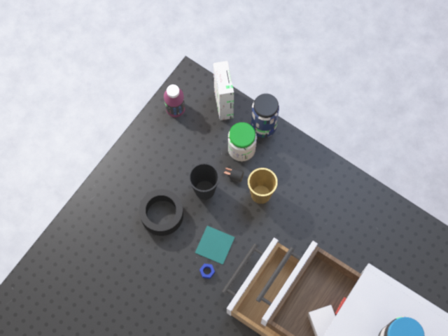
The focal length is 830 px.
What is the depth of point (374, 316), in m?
1.746
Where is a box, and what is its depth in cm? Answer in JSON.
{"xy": [223, 90], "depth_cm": 202.7}
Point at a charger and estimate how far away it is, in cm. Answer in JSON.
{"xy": [235, 174], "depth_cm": 209.6}
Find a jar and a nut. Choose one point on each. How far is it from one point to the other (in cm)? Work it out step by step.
Jar: pixel (264, 115), depth ≈ 202.9 cm
Nut: pixel (210, 274), depth ≈ 202.9 cm
Difference in the image plane ≈ 41.1 cm
Depth difference = 202.9 − 202.9 = 0.0 cm
Straight-line distance = √(difference in the image plane² + depth difference²) = √(41.1² + 0.0²) = 41.1 cm
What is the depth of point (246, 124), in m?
2.062
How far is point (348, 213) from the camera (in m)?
2.096
